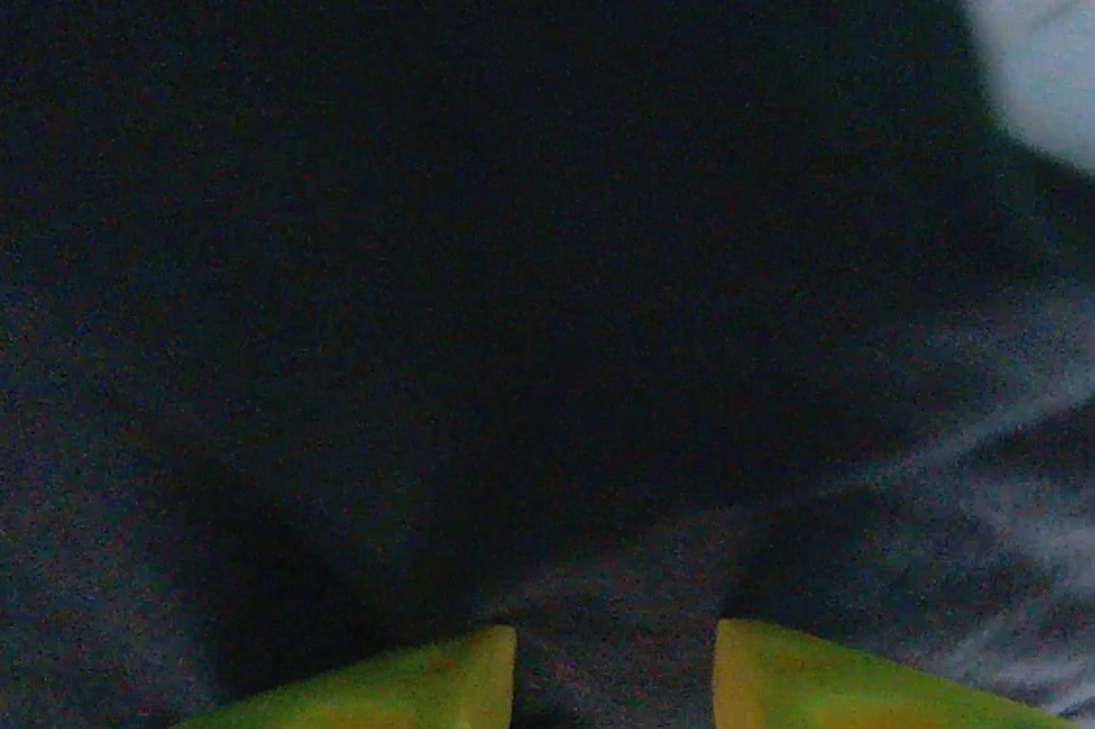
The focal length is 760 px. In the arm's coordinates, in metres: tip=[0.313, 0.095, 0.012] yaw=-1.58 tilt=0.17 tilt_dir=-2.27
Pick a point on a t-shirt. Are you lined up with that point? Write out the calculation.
T-shirt: at (557, 192)
Going straight down, the gripper lands at: (606, 641)
Error right in the image: about -0.004 m
Error up in the image: about 0.058 m
Image right, in the arm's axes = (cos(yaw), sin(yaw)) = (cos(-1.58), sin(-1.58)) = (-0.009, -1.000)
Image up, in the arm's axes = (-sin(yaw), cos(yaw)) = (1.000, -0.009)
Move = error right * image right + error up * image up = -0.004 * (-0.009, -1.000) + 0.058 * (1.000, -0.009) = (0.058, 0.003) m
Goal = tip + move = (0.313, 0.095) + (0.058, 0.003) = (0.371, 0.098) m
Length of the move = sqrt(0.058^2 + 0.003^2) = 0.058 m
Lined up (within 0.02 m)? 0.058 >= 0.02, so no
